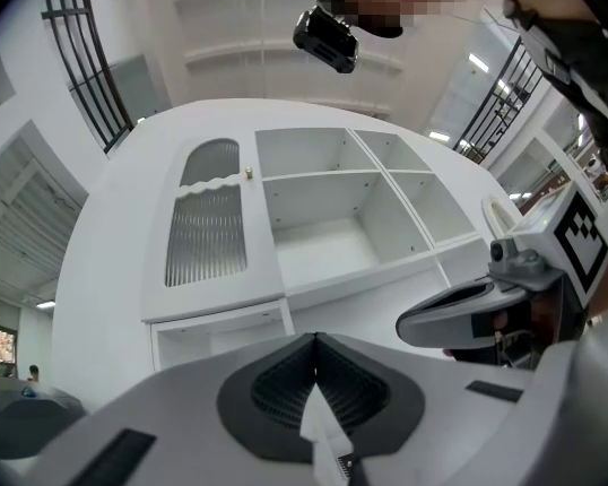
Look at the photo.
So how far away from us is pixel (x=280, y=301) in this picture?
12.0 inches
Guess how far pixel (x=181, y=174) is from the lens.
17.2 inches
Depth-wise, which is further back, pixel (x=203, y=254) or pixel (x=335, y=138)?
pixel (x=335, y=138)
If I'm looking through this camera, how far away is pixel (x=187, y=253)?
12.8 inches
